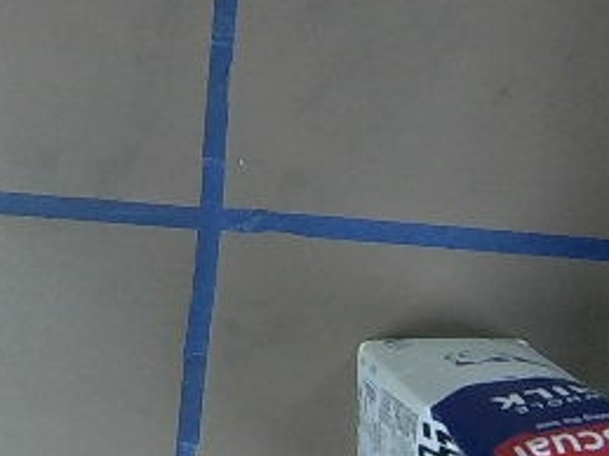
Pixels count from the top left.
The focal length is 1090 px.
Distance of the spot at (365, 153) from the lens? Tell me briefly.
Approximately 488 mm.
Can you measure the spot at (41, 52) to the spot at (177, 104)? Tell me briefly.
Estimated: 63 mm.
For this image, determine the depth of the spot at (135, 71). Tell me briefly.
It's about 468 mm away.
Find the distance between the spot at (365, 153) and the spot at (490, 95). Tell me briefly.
They're about 60 mm apart.
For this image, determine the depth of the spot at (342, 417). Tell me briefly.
502 mm.
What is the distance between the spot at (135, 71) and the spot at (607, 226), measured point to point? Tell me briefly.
Approximately 220 mm.
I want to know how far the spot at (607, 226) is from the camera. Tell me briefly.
508 mm or so.
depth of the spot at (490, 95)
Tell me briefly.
Around 492 mm.
